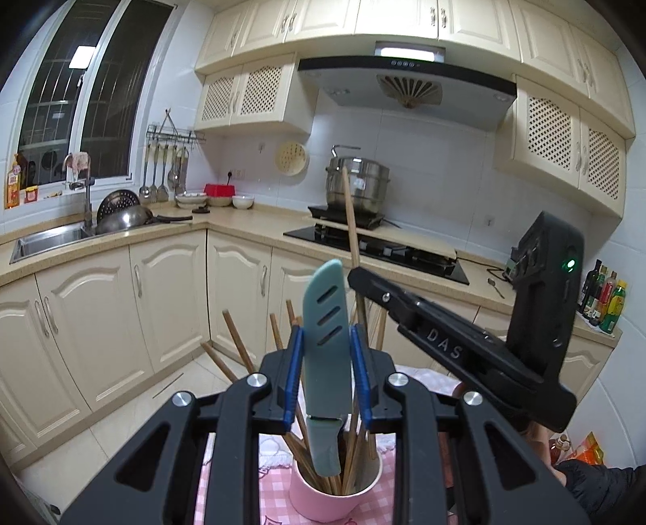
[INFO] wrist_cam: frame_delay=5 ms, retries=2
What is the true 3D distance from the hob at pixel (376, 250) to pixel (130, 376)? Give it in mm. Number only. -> 1244
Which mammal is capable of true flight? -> The bat
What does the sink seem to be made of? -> Stainless steel
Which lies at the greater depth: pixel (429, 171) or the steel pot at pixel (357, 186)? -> pixel (429, 171)
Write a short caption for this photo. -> A black gripper reaches toward a pink cup of utensils in a kitchen with cream cabinets.
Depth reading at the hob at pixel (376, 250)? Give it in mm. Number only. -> 935
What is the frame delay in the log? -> 5 ms
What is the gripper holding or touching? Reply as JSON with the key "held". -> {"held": "teal knife-like utensil"}
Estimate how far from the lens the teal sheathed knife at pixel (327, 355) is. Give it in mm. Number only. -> 116
